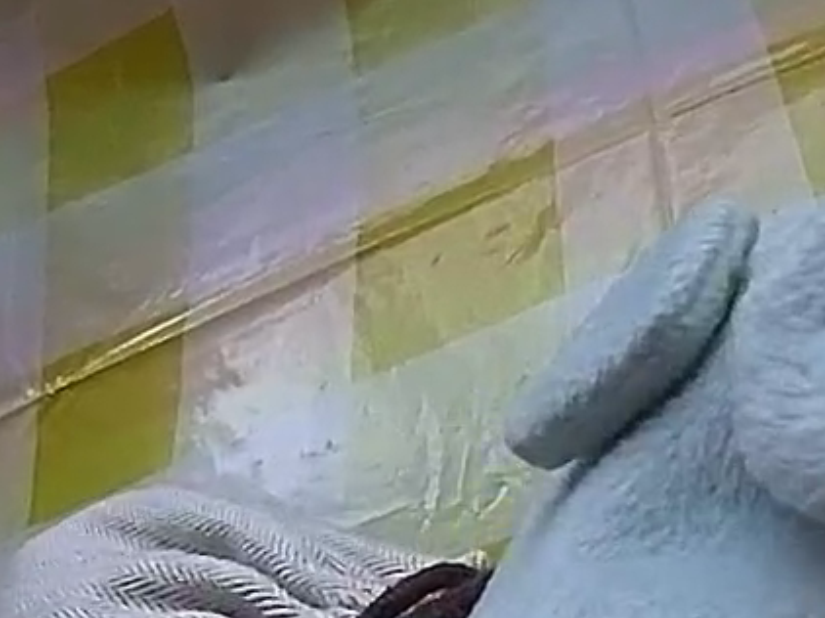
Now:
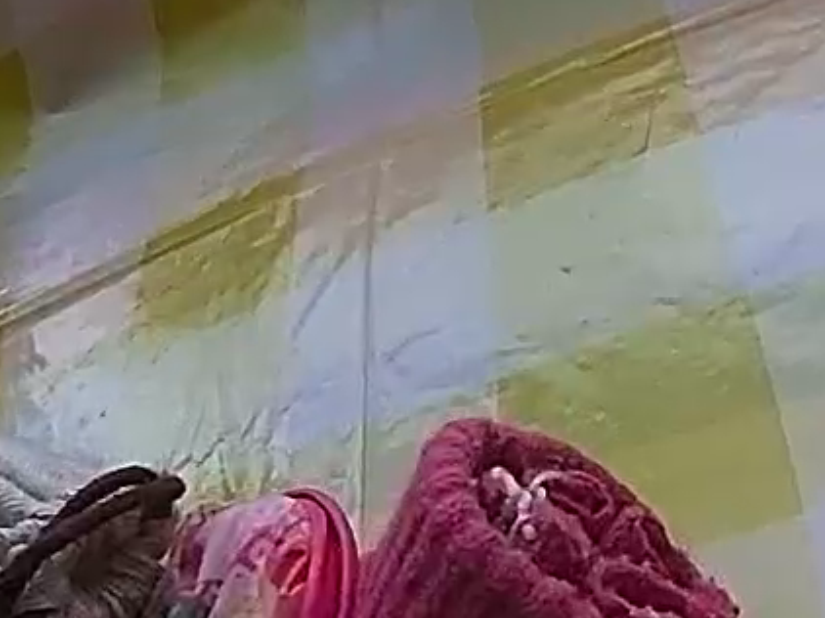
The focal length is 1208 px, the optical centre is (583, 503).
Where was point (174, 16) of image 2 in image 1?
out of view
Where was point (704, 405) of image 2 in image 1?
out of view
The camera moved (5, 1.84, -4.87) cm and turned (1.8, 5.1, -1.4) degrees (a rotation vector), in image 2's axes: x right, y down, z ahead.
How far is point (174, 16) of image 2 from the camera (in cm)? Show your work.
Same point in image 1: out of view, so can't triangulate
Depth by eye ≈ 38.2 cm
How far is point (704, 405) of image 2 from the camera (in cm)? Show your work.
Same point in image 1: out of view, so can't triangulate
Depth by eye ≈ 23.2 cm
